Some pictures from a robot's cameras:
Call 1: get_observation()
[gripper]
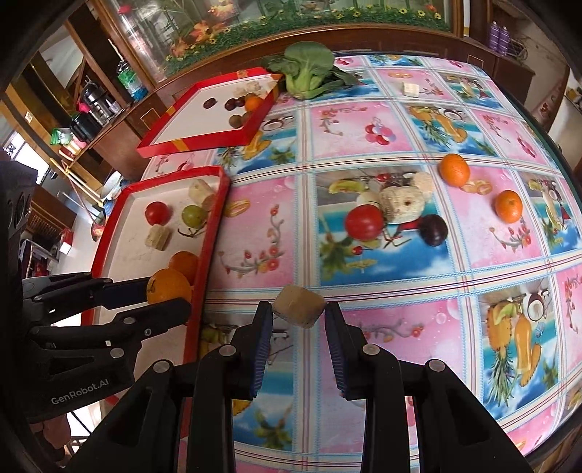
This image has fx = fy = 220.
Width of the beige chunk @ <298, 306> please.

25 millimetres

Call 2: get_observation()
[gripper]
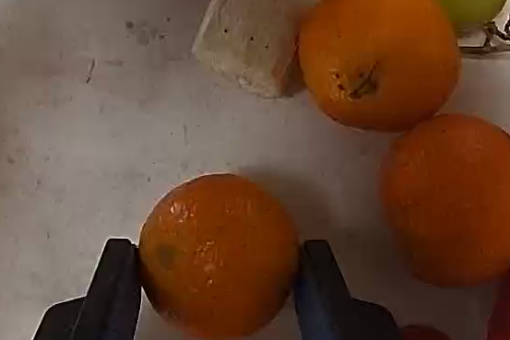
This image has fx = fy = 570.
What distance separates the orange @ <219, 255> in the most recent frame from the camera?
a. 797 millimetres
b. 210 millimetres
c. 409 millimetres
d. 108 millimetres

d.

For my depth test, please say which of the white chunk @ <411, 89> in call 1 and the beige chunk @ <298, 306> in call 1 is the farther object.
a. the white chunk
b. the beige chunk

a.

